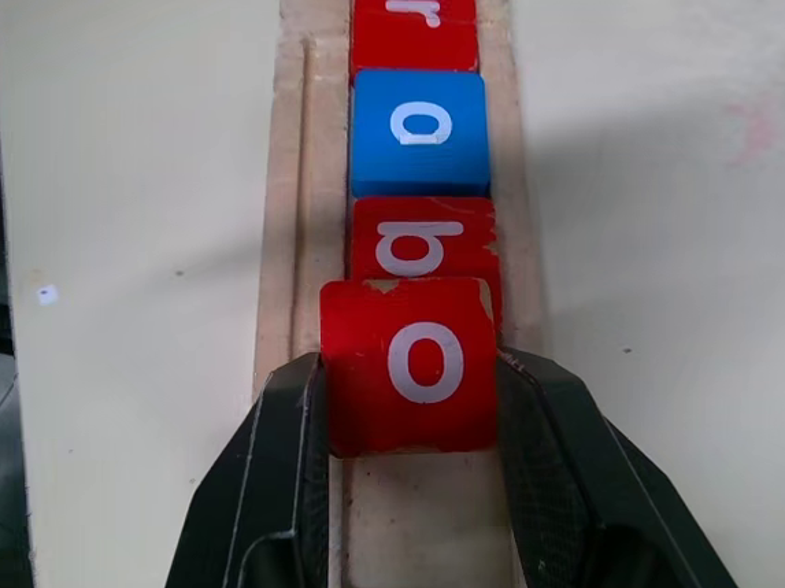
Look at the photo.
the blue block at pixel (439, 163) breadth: 3.1 cm
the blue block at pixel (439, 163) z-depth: 12.1 cm
